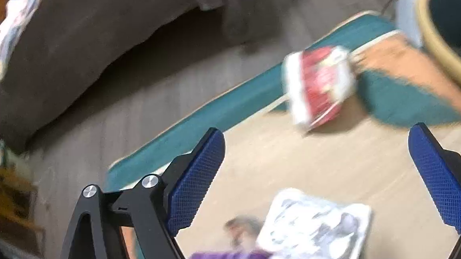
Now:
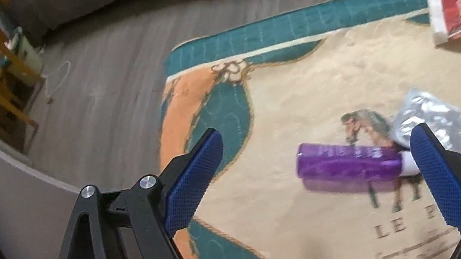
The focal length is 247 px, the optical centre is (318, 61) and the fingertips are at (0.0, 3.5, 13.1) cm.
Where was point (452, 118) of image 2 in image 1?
[319, 219]
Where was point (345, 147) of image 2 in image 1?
[227, 252]
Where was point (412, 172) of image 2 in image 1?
out of view
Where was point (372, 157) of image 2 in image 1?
out of view
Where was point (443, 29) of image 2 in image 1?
[304, 118]
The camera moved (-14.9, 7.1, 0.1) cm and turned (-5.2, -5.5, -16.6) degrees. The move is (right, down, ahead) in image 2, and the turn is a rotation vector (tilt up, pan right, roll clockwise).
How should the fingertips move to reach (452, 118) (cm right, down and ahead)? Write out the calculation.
In image 1: (319, 219)
Lens distortion: too large to triangulate
Depth ~ 21.0 cm
Right of the camera ~ 13.1 cm
Down from the camera ~ 5.5 cm
From the fingertips = (right, down, depth) - fingertips = (13.1, 5.5, 21.0) - (0.0, 3.5, 13.1) = (13.1, 2.0, 7.9) cm
Would the fingertips close on that exact spot? no
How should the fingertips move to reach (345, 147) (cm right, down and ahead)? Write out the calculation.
In image 1: (227, 252)
Lens distortion: too large to triangulate
Depth ~ 19.5 cm
Right of the camera ~ 2.3 cm
Down from the camera ~ 7.1 cm
From the fingertips = (right, down, depth) - fingertips = (2.3, 7.1, 19.5) - (0.0, 3.5, 13.1) = (2.3, 3.6, 6.4) cm
Would the fingertips close on that exact spot? no
